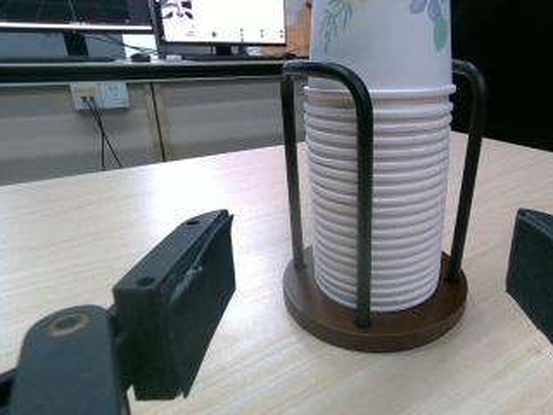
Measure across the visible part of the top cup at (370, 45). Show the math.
True size: about 6.1 cm
Edge pixels: (311, 45), (450, 45)
Size in pixels = 450 - 311 = 139 px
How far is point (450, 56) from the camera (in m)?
0.17
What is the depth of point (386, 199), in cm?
16.7
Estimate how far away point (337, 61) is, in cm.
15.6
